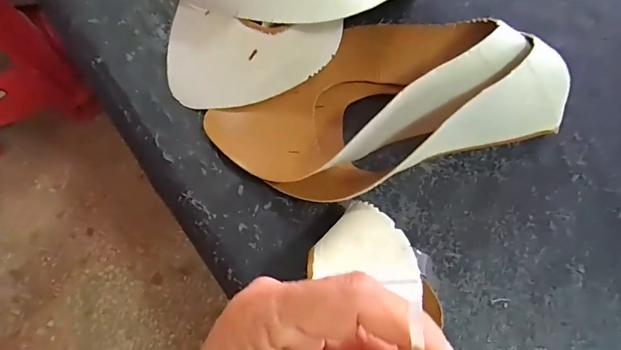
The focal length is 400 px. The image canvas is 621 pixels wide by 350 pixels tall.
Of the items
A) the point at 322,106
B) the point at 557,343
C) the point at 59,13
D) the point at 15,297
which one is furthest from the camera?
the point at 15,297

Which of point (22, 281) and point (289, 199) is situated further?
point (22, 281)

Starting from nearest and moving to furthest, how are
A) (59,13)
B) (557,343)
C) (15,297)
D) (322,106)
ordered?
(557,343) < (322,106) < (59,13) < (15,297)

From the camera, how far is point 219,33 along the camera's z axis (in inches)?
13.17

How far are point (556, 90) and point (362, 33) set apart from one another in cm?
17.1

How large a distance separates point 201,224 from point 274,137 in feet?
0.305

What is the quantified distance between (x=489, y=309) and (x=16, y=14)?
1.147 m

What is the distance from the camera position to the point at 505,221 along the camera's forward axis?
0.312 m

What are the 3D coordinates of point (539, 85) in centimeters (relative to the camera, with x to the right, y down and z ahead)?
(17.2, -6.7, 29.9)

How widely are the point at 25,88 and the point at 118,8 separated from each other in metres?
0.837

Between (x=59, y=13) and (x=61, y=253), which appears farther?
(x=61, y=253)

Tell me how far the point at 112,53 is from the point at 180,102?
0.090 m

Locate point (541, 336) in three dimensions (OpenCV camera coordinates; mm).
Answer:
(163, 114, 280)

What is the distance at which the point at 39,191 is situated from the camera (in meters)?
1.085

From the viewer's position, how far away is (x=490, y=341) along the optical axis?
11.01 inches

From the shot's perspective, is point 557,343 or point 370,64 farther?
point 370,64

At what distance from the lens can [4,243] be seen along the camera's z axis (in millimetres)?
1036

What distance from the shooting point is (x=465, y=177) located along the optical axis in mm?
326

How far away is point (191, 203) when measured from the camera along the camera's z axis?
0.318m

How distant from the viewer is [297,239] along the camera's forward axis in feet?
1.014

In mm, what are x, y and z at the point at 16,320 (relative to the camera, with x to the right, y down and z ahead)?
(-711, 352, 960)

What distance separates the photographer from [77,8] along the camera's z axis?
39.3 centimetres

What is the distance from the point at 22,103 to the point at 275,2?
3.341ft
